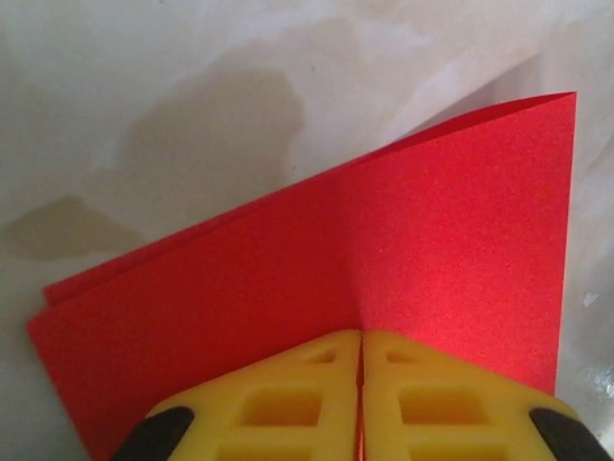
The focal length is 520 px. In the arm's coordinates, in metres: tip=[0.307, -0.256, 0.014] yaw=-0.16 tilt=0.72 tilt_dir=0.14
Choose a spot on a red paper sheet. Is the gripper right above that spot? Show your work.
Red paper sheet: at (430, 240)
Going straight down, the gripper lands at: (357, 353)
Offset right in the image: about 0.015 m
Offset up in the image: about 0.019 m
Image right, in the arm's axes = (cos(yaw), sin(yaw)) = (cos(-0.16), sin(-0.16)) = (0.987, -0.159)
Image up, in the arm's axes = (-sin(yaw), cos(yaw)) = (0.159, 0.987)
Move = offset right * image right + offset up * image up = 0.015 * (0.987, -0.159) + 0.019 * (0.159, 0.987) = (0.018, 0.016) m
New position = tip + move = (0.307, -0.256) + (0.018, 0.016) = (0.325, -0.240) m
Distance to move = sqrt(0.018^2 + 0.016^2) = 0.024 m
Lined up (within 0.02 m)? 0.024 >= 0.02, so no
